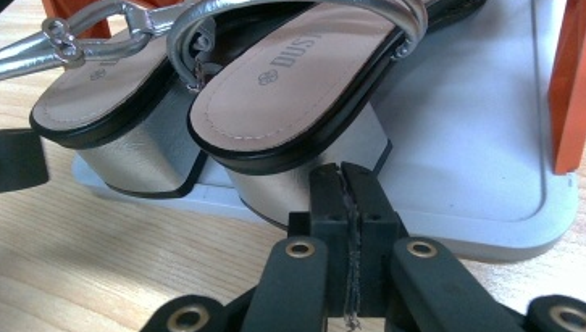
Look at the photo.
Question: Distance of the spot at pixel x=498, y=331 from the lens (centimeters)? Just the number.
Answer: 4.8

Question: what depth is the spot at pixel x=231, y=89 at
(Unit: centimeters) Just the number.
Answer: 10.1

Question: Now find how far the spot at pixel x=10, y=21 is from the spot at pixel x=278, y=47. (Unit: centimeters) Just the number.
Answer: 41.2

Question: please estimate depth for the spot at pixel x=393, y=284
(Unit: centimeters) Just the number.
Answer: 7.1

